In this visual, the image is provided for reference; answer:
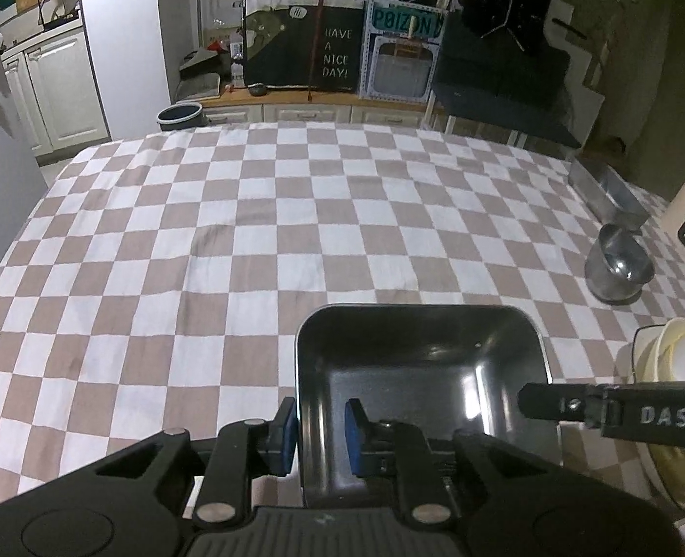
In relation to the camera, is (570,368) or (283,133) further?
(283,133)

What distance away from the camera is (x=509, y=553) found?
1.66 inches

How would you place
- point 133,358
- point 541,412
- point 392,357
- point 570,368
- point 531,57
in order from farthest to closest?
point 531,57, point 570,368, point 133,358, point 392,357, point 541,412

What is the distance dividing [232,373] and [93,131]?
229.7cm

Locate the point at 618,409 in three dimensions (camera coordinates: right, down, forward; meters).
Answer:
(0.139, 0.059, 0.134)

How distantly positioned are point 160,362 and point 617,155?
327.7 cm

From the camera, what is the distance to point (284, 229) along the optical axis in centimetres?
33.6

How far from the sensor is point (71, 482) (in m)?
0.053

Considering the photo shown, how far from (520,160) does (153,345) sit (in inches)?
21.28

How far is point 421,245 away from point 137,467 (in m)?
0.307

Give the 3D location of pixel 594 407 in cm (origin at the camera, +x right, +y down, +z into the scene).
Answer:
(12.9, 6.0, 14.4)

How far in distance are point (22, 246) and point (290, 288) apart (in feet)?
1.069

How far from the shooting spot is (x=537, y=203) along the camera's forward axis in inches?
16.79

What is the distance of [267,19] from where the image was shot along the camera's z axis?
4.971ft

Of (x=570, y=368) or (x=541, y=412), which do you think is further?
(x=570, y=368)

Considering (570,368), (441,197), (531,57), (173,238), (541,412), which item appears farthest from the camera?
(531,57)

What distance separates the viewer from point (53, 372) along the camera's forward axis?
21.4 cm

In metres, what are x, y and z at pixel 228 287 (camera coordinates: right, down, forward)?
(-0.092, 0.006, 0.285)

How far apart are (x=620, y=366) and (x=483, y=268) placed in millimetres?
174

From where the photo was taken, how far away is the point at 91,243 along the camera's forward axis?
0.306 meters

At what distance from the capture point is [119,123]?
1.718 meters

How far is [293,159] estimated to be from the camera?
1.376ft

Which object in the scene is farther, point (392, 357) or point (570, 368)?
point (570, 368)
